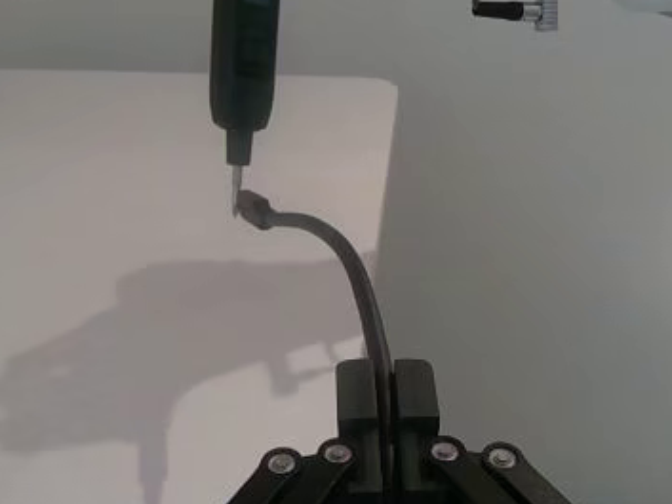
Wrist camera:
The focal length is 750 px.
the surface at (246, 35) depth estimate ... 30.2cm
larger camera distance the surface at (488, 324) or the surface at (575, 61) ... the surface at (488, 324)
true distance the surface at (575, 61) to the surface at (454, 288) ... 33.7cm
relative depth the surface at (535, 438) wrt the surface at (14, 2) ... 26.8cm
